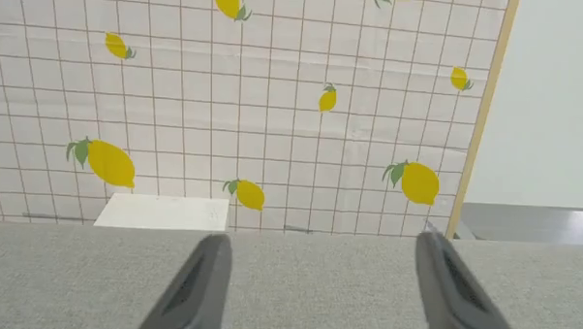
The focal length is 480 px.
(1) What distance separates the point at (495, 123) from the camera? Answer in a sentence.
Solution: The point at (495, 123) appears at a camera distance of 1094 millimeters.
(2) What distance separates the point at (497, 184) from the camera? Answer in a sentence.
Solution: The point at (497, 184) appears at a camera distance of 1160 millimeters.
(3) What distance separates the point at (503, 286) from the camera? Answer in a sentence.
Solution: The point at (503, 286) appears at a camera distance of 363 millimeters.
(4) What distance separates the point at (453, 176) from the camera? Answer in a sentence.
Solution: The point at (453, 176) appears at a camera distance of 939 millimeters.
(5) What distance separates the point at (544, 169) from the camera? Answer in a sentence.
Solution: The point at (544, 169) appears at a camera distance of 1152 millimeters.
